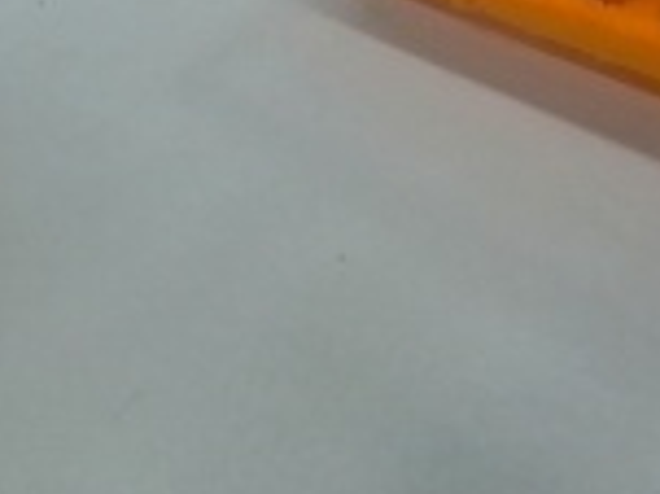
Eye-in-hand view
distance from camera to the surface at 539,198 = 0.221 m
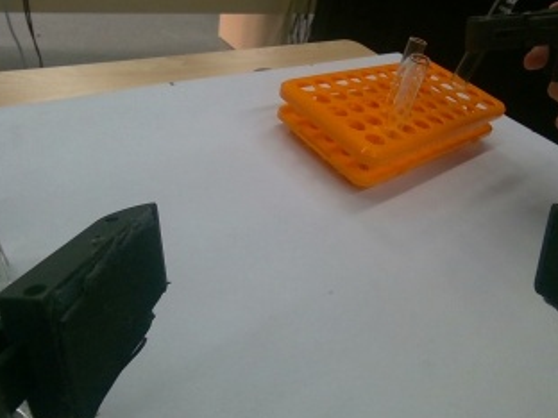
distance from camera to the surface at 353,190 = 0.338 m
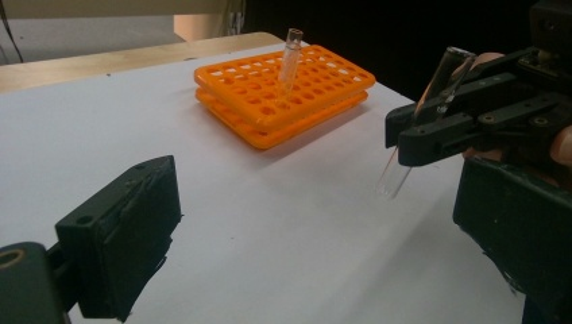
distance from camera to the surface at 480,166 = 0.084 m
